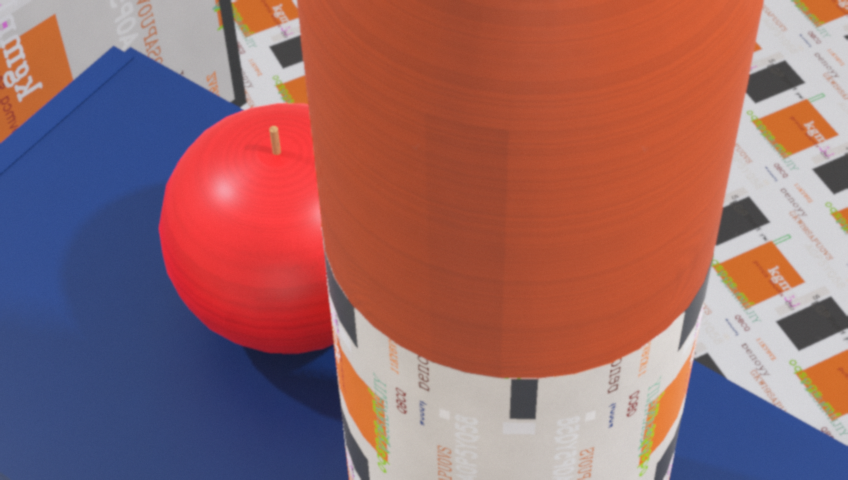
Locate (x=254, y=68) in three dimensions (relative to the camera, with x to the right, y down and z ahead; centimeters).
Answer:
(-24.0, -24.3, 232.0)

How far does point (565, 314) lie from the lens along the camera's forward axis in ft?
1.057

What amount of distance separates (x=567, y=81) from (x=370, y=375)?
0.114 m

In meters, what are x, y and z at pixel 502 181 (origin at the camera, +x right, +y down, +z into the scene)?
(0.014, -0.010, 0.290)

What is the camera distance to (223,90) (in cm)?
97.4

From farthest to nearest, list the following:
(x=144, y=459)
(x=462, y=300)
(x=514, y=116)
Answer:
(x=144, y=459)
(x=462, y=300)
(x=514, y=116)

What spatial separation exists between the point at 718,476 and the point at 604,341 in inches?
7.17

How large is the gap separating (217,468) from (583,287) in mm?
220

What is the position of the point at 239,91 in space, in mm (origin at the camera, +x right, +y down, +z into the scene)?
(-111, -90, 987)

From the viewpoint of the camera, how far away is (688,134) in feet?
0.965

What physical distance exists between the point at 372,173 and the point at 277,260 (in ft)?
0.580

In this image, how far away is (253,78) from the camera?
2308 mm

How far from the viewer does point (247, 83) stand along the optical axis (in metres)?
2.302

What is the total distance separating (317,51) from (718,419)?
25.9 centimetres

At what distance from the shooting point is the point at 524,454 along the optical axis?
1.193 ft

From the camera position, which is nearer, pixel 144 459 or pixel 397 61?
pixel 397 61

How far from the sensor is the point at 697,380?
522mm

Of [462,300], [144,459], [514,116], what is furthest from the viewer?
[144,459]

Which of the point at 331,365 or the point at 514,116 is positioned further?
the point at 331,365

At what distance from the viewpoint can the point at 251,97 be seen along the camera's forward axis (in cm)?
228.6

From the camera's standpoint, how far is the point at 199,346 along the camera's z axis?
53.3 cm

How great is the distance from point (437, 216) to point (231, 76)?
2.252 ft

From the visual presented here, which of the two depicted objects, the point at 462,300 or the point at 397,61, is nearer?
the point at 397,61
